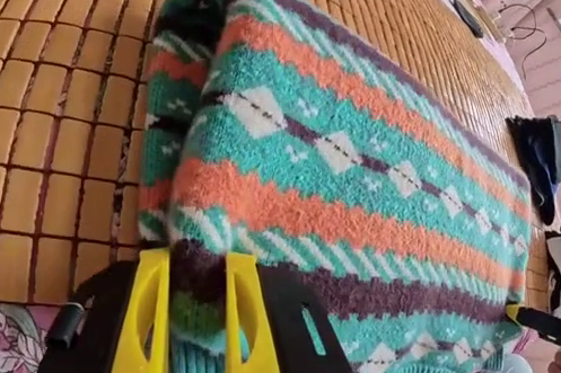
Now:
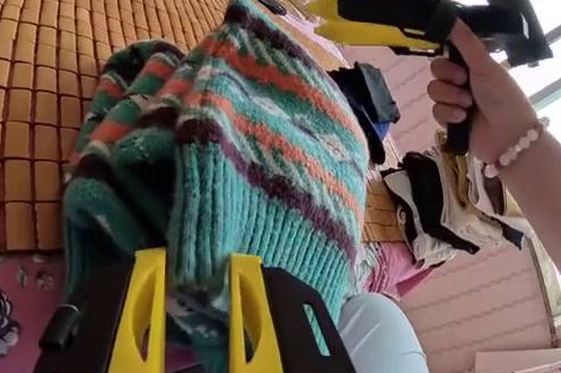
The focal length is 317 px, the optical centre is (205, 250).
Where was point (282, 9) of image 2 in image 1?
[479, 28]
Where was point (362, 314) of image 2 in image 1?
out of view
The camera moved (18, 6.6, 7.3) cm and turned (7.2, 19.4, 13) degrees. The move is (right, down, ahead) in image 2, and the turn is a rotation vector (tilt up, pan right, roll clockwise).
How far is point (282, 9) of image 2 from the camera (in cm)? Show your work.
In image 1: (479, 28)
Lens distortion: too large to triangulate
Depth by eye ≈ 86.2 cm
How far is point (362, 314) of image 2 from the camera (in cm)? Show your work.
In image 1: out of view, so can't triangulate
Depth by eye ≈ 43.3 cm
